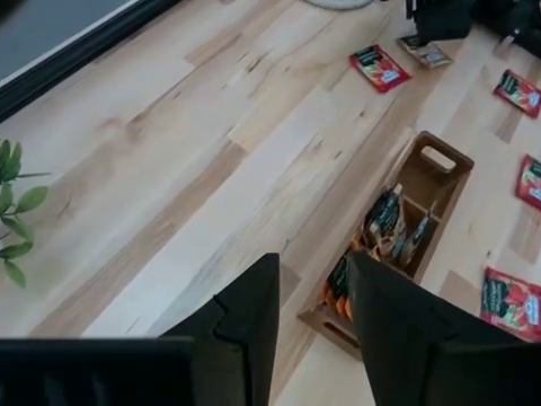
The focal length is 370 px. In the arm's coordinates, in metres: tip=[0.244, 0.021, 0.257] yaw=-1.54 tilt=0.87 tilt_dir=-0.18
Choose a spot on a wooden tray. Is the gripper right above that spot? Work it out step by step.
Wooden tray: at (432, 175)
Spot straight below the gripper: (226, 358)
Error right in the image ≈ 0.229 m
Error up in the image ≈ 0.206 m
Image right, in the arm's axes = (cos(yaw), sin(yaw)) = (cos(-1.54), sin(-1.54)) = (0.031, -1.000)
Image up, in the arm's axes = (-sin(yaw), cos(yaw)) = (1.000, 0.031)
Move = error right × image right + error up × image up = 0.229 × (0.031, -1.000) + 0.206 × (1.000, 0.031) = (0.213, -0.223) m
Target = tip + move = (0.244, 0.021) + (0.213, -0.223) = (0.457, -0.202) m
Length of the move = √(0.213² + (-0.223)²) = 0.308 m
Lined up (within 0.02 m)? 0.308 ≥ 0.02, so no
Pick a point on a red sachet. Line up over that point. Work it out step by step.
Red sachet: at (512, 298)
Spot straight below the gripper: (226, 358)
Error right in the image ≈ 0.316 m
Error up in the image ≈ 0.066 m
Image right, in the arm's axes = (cos(yaw), sin(yaw)) = (cos(-1.54), sin(-1.54)) = (0.031, -1.000)
Image up, in the arm's axes = (-sin(yaw), cos(yaw)) = (1.000, 0.031)
Move = error right × image right + error up × image up = 0.316 × (0.031, -1.000) + 0.066 × (1.000, 0.031) = (0.076, -0.314) m
Target = tip + move = (0.244, 0.021) + (0.076, -0.314) = (0.320, -0.293) m
Length of the move = √(0.076² + (-0.314)²) = 0.323 m
Lined up already (within 0.02 m)? 0.323 ≥ 0.02, so no
